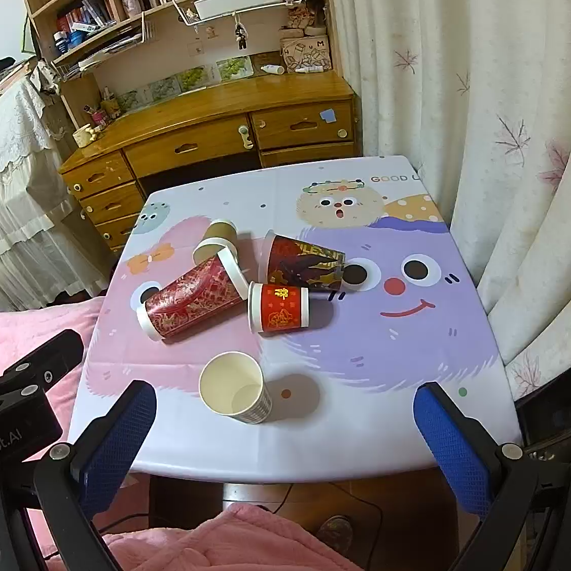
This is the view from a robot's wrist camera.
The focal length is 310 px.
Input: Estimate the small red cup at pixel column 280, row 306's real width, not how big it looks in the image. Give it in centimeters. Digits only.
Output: 9.3
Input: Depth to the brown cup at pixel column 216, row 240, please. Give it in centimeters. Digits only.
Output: 57.4
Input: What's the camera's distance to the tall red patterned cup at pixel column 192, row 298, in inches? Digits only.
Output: 19.6
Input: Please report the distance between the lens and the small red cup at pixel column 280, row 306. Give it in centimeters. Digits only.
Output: 46.6
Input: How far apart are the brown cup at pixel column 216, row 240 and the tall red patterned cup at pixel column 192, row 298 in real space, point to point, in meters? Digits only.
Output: 0.135
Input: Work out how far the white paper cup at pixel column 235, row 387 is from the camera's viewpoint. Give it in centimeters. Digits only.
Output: 42.7
